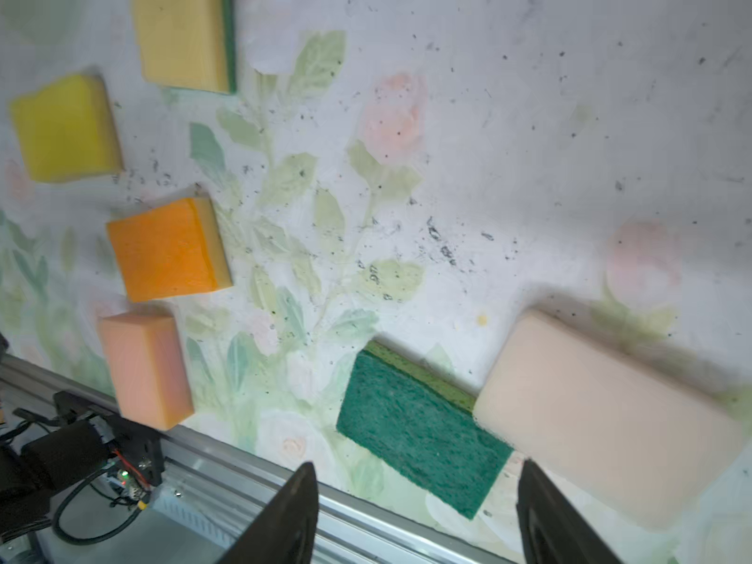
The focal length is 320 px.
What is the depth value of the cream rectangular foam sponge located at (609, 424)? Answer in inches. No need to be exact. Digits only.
6
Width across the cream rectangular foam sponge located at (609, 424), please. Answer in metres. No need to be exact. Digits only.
0.07
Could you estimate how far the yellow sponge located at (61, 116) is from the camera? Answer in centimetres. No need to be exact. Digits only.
27
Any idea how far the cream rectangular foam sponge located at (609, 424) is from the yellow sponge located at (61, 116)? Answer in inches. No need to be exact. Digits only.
18
